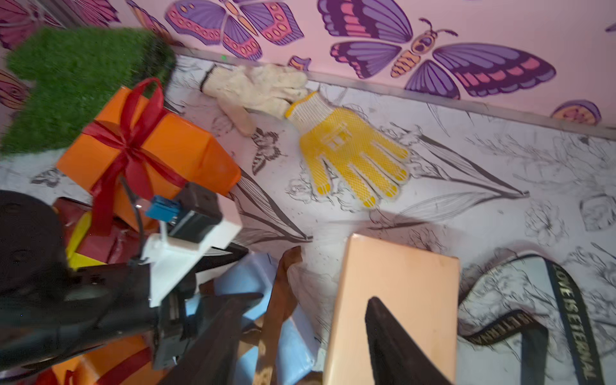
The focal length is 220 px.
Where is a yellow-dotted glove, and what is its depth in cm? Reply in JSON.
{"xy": [341, 141], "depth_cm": 37.6}
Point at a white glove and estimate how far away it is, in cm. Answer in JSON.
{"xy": [261, 91], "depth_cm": 42.0}
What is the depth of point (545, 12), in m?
0.268
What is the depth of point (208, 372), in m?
0.066
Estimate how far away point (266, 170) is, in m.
0.379
